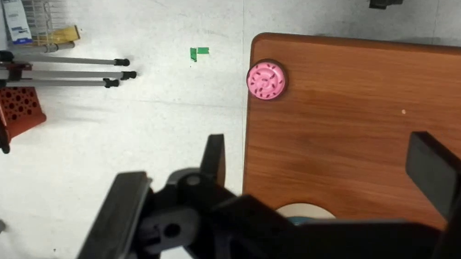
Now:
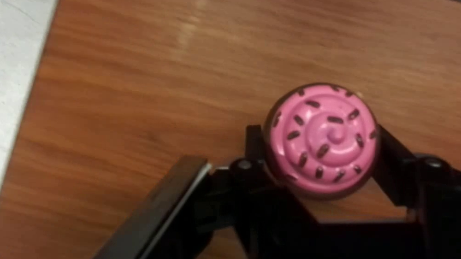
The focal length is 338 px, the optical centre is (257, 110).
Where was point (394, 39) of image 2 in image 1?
[422, 80]
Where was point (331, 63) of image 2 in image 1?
[387, 97]
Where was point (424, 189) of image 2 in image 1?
on the gripper
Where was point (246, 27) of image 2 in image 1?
[340, 85]
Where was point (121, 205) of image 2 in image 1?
[293, 169]
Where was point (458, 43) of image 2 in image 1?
out of view
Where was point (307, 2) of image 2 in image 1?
[371, 68]
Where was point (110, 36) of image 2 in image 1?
[276, 98]
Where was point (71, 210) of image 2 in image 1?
[273, 172]
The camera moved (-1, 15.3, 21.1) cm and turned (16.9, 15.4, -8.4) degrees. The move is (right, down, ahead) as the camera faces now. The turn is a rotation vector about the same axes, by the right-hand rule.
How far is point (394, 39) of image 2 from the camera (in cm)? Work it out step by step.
Same point in image 1: (422, 80)
Lens distortion: small
Corrected for the turn = (422, 80) rotated by (-16.9, -15.4, 8.4) degrees = (318, 196)
Disparity in y = 196 − 39 = 157 px
Pixels from centre = 196 − 110 = 86 px
Depth = (focal length × move down − pixels from centre × move ahead) / disparity = (338 × 15.3 − 86 × 21.1) / 157 = (5171.4 − 1814.6) / 157 = 3356.8 / 157 = 21.4 cm
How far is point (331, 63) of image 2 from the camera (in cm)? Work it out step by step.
Same point in image 1: (387, 97)
Lens distortion: small
Corrected for the turn = (387, 97) rotated by (-16.9, -15.4, 8.4) degrees = (286, 209)
Disparity in y = 209 − 63 = 146 px
Pixels from centre = 209 − 110 = 99 px
Depth = (focal length × move down − pixels from centre × move ahead) / disparity = (338 × 15.3 − 99 × 21.1) / 146 = (5171.4 − 2088.9) / 146 = 3082.5 / 146 = 21.1 cm
